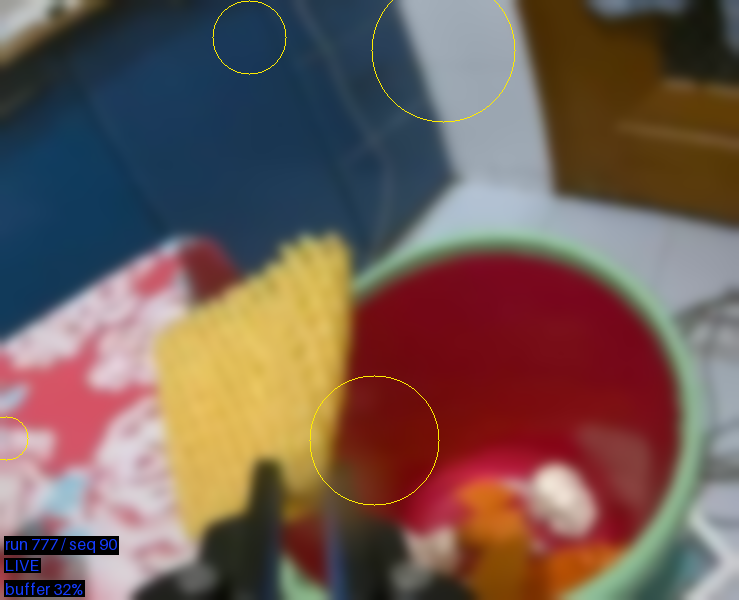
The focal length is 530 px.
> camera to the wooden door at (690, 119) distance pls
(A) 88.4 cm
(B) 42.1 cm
A
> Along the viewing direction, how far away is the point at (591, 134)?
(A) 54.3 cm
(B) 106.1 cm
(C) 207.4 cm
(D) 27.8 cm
B
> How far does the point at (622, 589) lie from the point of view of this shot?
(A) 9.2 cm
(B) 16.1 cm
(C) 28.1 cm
B
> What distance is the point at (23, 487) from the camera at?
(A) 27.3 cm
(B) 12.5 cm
A
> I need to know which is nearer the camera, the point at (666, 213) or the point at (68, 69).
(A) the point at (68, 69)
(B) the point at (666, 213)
A
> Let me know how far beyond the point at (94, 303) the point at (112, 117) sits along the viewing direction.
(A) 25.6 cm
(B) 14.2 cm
A
